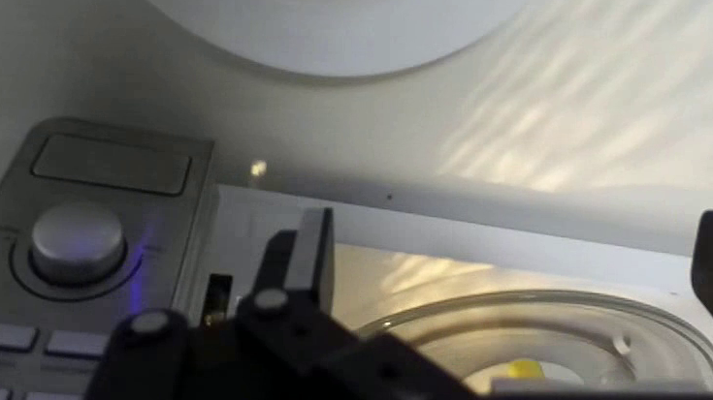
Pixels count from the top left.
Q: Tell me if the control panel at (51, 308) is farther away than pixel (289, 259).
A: yes
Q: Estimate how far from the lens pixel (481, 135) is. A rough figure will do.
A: 33 cm
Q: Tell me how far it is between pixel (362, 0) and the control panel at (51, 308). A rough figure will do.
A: 16 cm
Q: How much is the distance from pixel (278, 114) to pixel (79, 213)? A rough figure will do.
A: 10 cm
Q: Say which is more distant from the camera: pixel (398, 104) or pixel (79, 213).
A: pixel (398, 104)
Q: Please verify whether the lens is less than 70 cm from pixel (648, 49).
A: yes
